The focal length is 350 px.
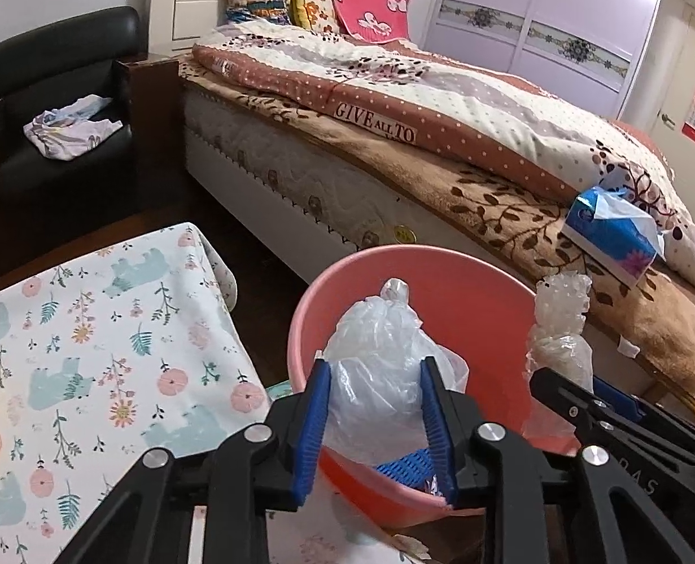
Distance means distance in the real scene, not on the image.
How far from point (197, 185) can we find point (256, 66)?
0.599m

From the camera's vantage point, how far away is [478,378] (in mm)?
342

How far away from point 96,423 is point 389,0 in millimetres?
2677

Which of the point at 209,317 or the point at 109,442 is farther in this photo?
the point at 209,317

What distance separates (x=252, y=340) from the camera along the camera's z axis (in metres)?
0.847

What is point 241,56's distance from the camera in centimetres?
83.6

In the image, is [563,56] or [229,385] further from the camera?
[563,56]

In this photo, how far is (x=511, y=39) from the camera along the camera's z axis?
1.991 metres

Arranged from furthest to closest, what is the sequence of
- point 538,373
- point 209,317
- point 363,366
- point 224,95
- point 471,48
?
point 471,48, point 224,95, point 209,317, point 538,373, point 363,366

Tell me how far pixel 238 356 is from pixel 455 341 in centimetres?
21.5

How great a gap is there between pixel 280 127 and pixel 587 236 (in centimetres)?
61.4

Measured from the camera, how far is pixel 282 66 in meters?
0.758

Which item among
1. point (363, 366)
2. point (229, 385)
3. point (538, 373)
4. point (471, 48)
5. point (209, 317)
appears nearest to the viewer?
point (363, 366)

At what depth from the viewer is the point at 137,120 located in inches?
35.37

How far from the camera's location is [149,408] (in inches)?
7.60

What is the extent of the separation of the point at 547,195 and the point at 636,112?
2474 millimetres

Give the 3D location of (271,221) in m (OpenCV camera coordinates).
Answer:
(-0.193, -0.153, 0.862)

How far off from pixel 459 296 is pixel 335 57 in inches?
32.27

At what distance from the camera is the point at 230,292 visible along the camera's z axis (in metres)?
0.463

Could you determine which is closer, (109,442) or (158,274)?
(109,442)

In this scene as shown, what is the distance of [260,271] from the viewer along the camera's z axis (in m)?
1.029

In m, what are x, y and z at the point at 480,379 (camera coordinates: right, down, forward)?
(0.139, 0.104, 0.340)

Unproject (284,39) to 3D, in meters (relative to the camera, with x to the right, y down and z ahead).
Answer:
(-0.254, -0.892, 1.046)
